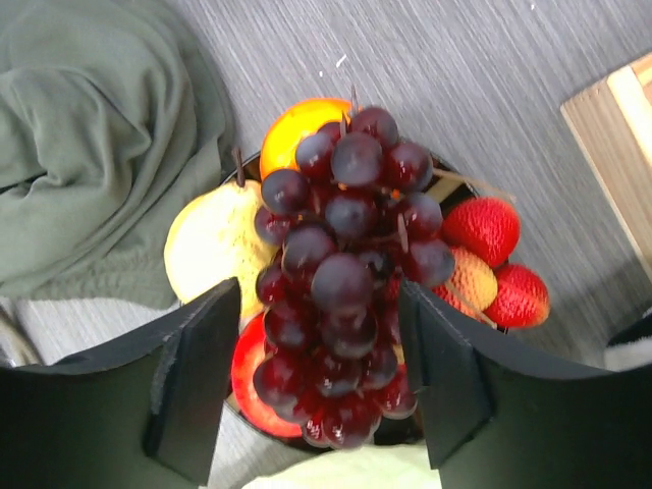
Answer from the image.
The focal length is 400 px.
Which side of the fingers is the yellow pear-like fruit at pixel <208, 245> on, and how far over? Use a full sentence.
With respect to the gripper tips, the lateral displacement of the yellow pear-like fruit at pixel <208, 245> is 0.059 metres left.
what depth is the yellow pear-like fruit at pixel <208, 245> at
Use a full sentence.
Relative to the camera, the yellow pear-like fruit at pixel <208, 245> sits at a depth of 0.207 metres.
